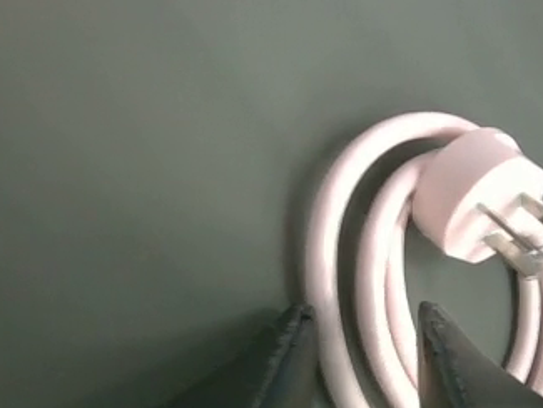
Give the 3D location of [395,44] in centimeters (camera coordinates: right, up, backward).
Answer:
(3.8, 4.8, -19.7)

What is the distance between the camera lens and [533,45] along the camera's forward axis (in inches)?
10.18

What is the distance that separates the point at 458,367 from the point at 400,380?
0.063 meters

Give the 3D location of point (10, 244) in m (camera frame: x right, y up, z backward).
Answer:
(-0.044, -0.007, -0.117)

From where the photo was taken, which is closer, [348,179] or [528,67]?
[348,179]

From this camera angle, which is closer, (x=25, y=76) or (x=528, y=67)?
(x=25, y=76)

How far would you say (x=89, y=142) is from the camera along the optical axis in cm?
12.9

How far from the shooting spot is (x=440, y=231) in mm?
167

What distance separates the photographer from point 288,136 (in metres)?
0.162

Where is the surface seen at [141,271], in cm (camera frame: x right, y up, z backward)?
(-2.5, -1.3, -13.1)

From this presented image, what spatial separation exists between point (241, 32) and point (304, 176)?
0.122 feet

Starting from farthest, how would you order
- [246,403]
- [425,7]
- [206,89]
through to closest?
1. [425,7]
2. [206,89]
3. [246,403]

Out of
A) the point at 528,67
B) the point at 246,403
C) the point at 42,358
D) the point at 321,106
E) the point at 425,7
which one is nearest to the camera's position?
the point at 246,403

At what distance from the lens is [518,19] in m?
0.254

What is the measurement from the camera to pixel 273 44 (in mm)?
164

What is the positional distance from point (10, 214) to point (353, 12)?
4.39 inches

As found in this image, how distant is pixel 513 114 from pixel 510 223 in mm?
83

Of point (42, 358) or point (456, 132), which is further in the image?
point (456, 132)

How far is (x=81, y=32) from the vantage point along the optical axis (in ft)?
0.435

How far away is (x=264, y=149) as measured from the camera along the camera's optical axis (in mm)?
156

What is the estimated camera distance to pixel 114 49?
0.447 ft

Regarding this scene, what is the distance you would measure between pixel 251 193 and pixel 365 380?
0.183ft

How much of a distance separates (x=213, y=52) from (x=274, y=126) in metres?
0.022
